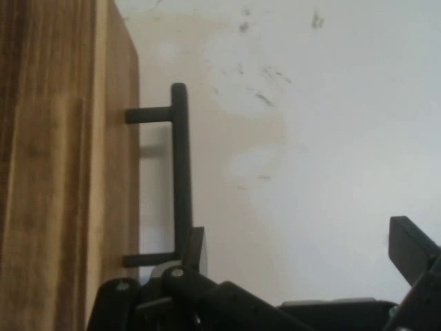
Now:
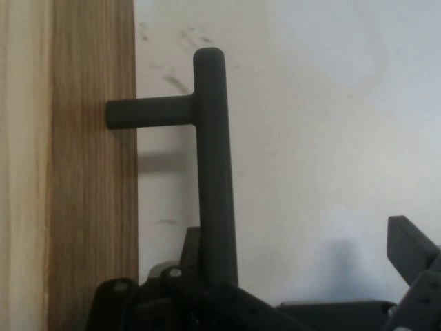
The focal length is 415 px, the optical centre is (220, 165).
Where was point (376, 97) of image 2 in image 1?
[385, 106]
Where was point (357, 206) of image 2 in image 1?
[377, 168]
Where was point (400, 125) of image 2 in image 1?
[400, 122]
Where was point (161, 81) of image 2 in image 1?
[254, 96]
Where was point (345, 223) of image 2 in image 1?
[370, 178]
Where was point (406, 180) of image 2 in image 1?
[405, 153]
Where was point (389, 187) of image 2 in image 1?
[395, 157]
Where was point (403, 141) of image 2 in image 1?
[402, 131]
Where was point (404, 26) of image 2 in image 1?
[400, 66]
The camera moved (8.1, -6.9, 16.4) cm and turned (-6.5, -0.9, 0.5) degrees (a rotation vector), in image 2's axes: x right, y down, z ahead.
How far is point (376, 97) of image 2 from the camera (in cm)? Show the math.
In image 1: (385, 106)
Lens distortion: small
Without the rotation = (385, 106) rotated by (6.5, 0.9, -0.5) degrees = (396, 55)
Disparity in y = 55 - 97 = -42 px
Pixels from centre = 55 - 165 = -110 px
Depth = (focal length · move down - pixels from centre · move ahead) / disparity = (415 · (-6.9) - (-110) · 16.4) / (-42) = (-2863.5 - (-1804)) / (-42) = -1059.5 / (-42) = 25.2 cm
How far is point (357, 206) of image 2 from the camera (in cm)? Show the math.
In image 1: (377, 168)
Lens distortion: small
Without the rotation = (377, 168) rotated by (6.5, 0.9, -0.5) degrees = (385, 119)
Disparity in y = 119 - 206 = -87 px
Pixels from centre = 119 - 165 = -46 px
Depth = (focal length · move down - pixels from centre · move ahead) / disparity = (415 · (-6.9) - (-46) · 16.4) / (-87) = (-2863.5 - (-754.4)) / (-87) = -2109.1 / (-87) = 24.2 cm
